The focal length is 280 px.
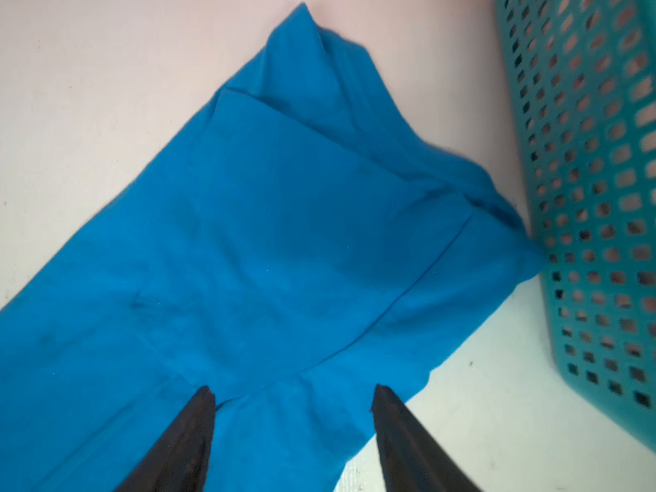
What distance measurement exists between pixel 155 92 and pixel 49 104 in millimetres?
82

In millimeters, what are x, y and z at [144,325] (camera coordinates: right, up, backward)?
(-122, -50, -169)

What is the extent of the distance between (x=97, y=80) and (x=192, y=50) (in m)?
0.08

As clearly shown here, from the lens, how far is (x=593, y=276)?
17.0cm

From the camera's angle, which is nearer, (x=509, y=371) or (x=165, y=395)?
(x=165, y=395)

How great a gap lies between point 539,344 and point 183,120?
11.47 inches

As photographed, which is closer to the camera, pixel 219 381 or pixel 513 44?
pixel 219 381

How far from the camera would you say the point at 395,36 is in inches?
8.62

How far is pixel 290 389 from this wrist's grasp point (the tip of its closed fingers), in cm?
9.6

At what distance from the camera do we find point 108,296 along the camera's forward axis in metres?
0.17

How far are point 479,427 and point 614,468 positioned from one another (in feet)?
0.29

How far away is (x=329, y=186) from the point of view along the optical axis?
193mm

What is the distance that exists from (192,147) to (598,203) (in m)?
0.24

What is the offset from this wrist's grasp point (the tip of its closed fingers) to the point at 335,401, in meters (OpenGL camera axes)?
(0.018, -0.046, -0.090)

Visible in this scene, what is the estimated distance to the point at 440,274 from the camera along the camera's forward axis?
0.618 ft

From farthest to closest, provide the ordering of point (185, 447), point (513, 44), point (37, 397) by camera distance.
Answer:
1. point (513, 44)
2. point (37, 397)
3. point (185, 447)

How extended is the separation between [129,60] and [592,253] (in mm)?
324

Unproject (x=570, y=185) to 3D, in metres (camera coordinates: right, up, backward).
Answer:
(0.134, 0.032, -0.174)

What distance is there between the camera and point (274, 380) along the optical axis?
0.18 m

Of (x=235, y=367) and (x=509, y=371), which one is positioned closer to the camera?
(x=235, y=367)

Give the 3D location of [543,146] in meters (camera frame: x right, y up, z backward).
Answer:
(0.130, 0.058, -0.189)

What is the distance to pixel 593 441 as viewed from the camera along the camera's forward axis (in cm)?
20.6

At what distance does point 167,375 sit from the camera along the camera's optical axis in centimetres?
16.9

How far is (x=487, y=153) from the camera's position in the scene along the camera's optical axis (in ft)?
0.71

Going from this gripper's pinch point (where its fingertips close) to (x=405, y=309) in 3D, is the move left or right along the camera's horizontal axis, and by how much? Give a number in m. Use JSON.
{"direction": "right", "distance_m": 0.062}

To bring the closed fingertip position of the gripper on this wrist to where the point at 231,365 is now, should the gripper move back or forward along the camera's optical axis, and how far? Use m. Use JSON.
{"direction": "forward", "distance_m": 0.082}

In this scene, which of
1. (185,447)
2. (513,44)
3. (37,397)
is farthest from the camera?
(513,44)
